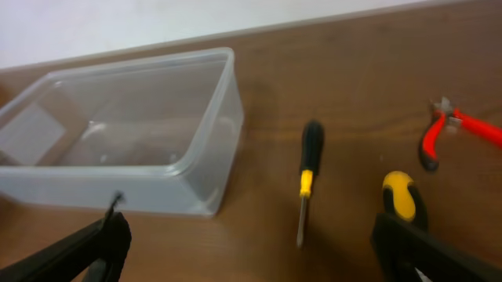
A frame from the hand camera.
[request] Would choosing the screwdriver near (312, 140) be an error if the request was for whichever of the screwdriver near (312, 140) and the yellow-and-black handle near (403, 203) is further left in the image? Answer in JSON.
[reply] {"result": "no"}
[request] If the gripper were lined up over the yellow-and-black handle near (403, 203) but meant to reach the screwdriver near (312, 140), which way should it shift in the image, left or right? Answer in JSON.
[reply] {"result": "left"}
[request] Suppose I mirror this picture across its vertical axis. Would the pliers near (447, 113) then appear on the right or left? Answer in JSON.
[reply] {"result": "left"}
